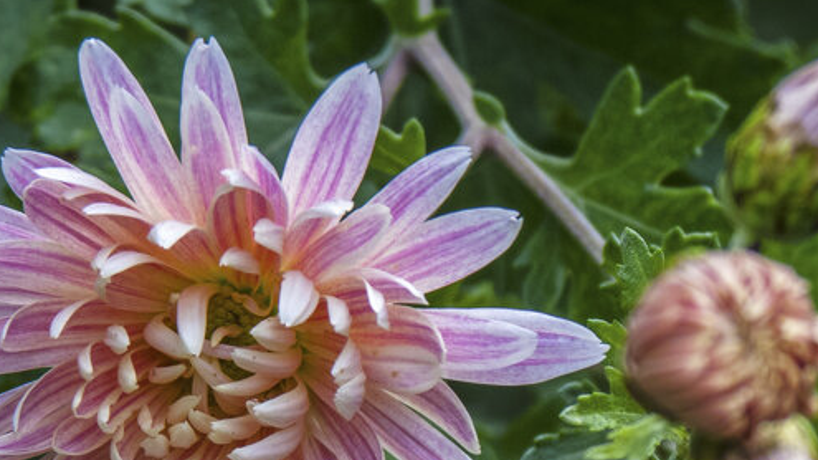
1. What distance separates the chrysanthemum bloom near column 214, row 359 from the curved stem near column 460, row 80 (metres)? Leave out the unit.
0.037
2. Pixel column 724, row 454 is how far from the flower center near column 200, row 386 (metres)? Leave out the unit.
0.043
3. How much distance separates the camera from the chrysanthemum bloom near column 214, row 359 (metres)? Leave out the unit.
0.182
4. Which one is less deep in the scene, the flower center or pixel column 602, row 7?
flower center
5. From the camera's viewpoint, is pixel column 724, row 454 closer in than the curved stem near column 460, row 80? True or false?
true
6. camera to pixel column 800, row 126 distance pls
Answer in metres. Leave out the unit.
0.169
